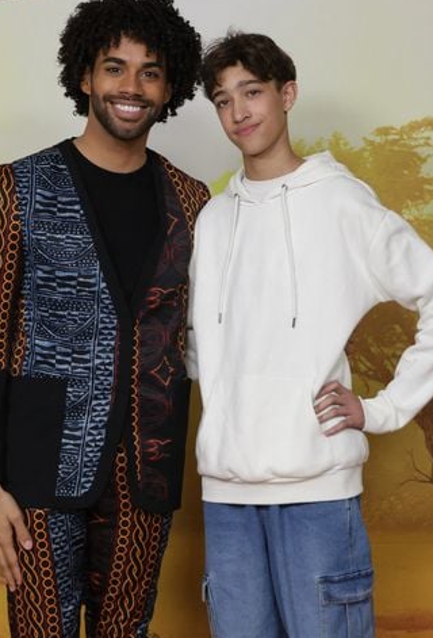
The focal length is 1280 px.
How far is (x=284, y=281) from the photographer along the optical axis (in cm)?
253

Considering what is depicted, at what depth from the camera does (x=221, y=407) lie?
253 centimetres

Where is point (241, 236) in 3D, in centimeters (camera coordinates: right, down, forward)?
(5, -17, 260)

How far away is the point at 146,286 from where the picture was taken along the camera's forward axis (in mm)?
2612

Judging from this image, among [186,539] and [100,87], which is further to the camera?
[186,539]

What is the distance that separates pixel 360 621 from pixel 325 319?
601 millimetres

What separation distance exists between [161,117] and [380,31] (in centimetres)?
95

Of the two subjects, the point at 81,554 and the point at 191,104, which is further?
the point at 191,104

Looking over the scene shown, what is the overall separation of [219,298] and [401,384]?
0.40 metres

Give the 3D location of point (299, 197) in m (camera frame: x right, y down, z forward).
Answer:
(0.17, -0.24, 2.56)

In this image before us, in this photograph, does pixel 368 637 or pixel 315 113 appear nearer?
pixel 368 637

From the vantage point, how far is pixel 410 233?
2.56 m

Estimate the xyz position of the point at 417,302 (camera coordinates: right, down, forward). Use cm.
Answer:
(41, -3, 259)

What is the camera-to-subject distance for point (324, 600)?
2.47 m

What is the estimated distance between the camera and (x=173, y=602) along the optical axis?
11.6 ft

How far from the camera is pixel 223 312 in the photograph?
8.46 feet

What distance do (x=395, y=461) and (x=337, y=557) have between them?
1.08 meters

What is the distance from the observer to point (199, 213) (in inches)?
108

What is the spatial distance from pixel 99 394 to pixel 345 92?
53.1 inches

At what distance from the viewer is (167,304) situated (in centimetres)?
264

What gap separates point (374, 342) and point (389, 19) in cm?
87
